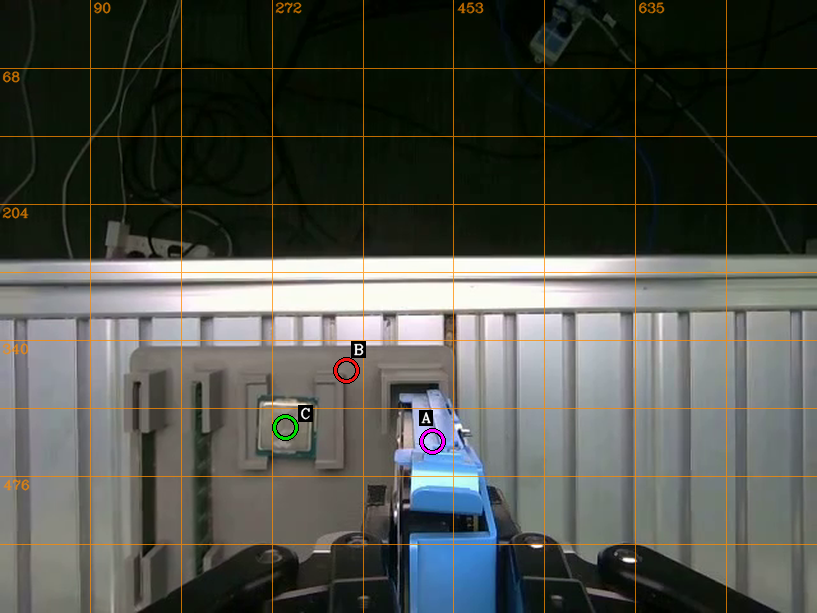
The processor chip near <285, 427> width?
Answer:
~1.4in.
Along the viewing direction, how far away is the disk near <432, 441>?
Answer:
~6.8in.
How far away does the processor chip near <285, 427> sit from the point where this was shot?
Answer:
~12.2in.
